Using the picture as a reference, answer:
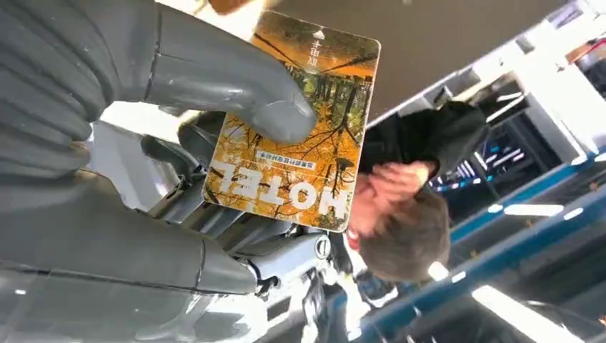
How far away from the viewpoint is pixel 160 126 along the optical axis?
560 millimetres

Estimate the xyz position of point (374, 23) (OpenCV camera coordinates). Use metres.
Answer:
(0.084, -0.178, 0.364)

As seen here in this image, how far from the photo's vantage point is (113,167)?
4.574ft

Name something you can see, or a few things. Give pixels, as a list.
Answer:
- hotel key card (331, 136)

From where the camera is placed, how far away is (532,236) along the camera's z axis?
3.538 meters

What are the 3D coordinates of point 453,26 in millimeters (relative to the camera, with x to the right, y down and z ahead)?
(162, -160, 330)

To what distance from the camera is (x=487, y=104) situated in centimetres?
276.3

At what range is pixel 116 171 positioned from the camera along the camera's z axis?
1388mm

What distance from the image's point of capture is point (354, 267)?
201.3 centimetres

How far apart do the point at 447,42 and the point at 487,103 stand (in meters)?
2.915

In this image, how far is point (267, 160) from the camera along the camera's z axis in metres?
0.123

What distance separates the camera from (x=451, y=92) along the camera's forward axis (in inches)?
94.76
